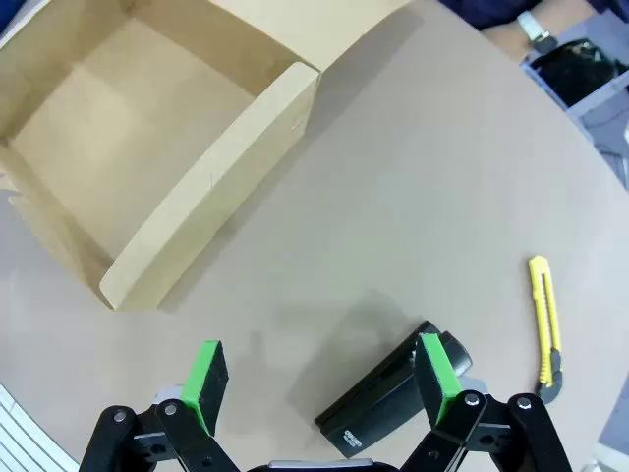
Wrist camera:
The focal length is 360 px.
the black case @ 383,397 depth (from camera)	22cm.
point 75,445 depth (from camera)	21cm.
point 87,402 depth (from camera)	22cm.
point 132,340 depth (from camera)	24cm.
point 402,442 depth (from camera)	25cm.
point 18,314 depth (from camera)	22cm.
